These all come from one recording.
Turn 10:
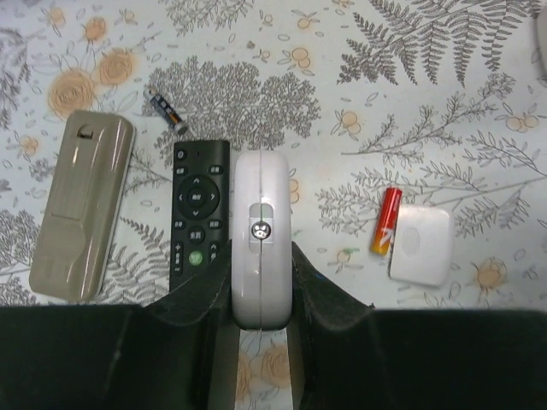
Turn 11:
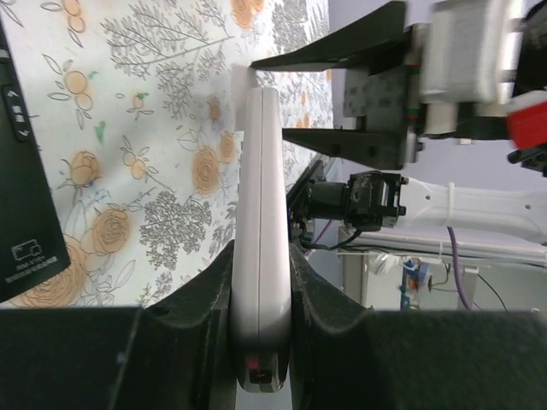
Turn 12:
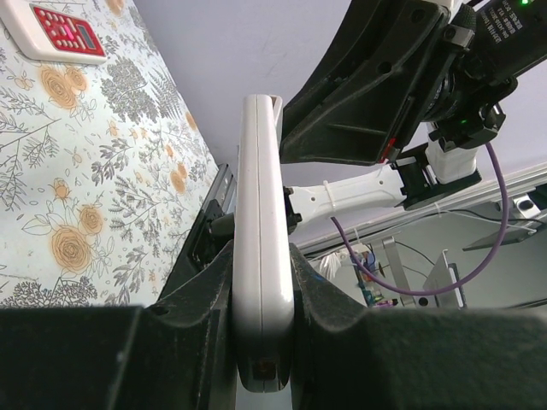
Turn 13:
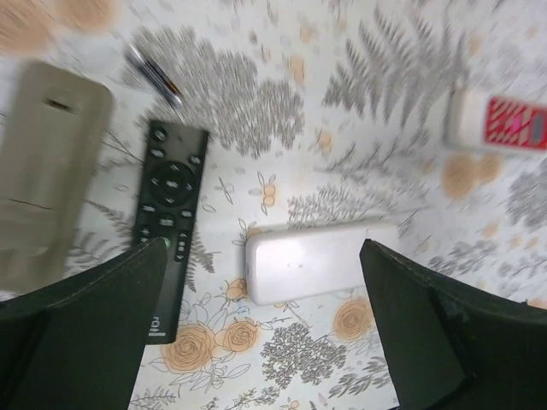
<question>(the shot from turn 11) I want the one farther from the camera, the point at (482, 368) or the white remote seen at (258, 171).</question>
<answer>white remote seen at (258, 171)</answer>
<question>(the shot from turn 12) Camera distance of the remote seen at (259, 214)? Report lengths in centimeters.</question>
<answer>10.6</answer>
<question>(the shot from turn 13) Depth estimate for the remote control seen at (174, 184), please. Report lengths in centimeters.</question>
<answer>21.8</answer>
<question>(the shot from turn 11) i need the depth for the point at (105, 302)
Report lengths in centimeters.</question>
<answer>19.7</answer>
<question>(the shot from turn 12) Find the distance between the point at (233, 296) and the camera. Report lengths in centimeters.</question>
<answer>8.8</answer>
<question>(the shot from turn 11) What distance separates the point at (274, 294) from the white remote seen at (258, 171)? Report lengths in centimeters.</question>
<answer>4.9</answer>
